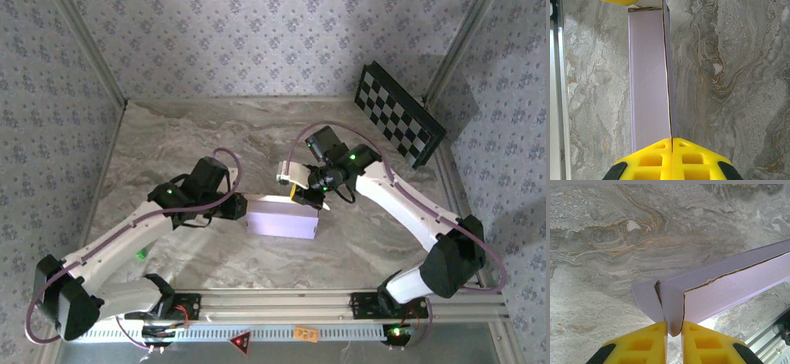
Work out how far left or right the card located at [726, 289] is from the claw. Round it.
=> Right by 4 cm.
How far ahead of the fingertips, along the gripper's axis, is the card located at [726, 289]? Round it.
=> 3 cm.
